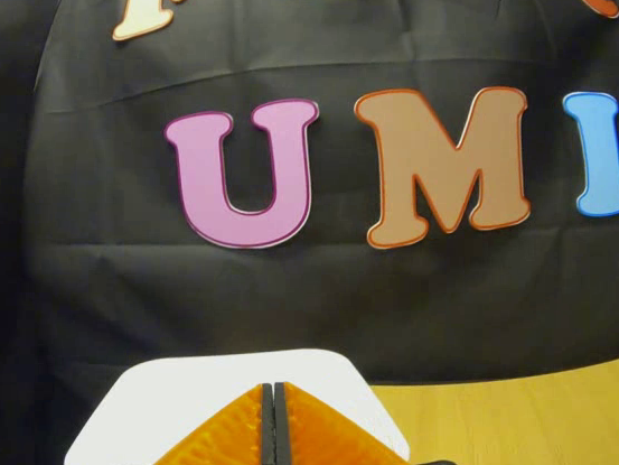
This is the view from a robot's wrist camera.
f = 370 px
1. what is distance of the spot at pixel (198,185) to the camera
It's 656 mm away.
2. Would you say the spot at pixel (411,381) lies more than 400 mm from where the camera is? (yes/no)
yes
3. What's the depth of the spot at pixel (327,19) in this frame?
That's 577 mm.
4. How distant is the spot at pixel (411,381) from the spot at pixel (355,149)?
533 mm or so.
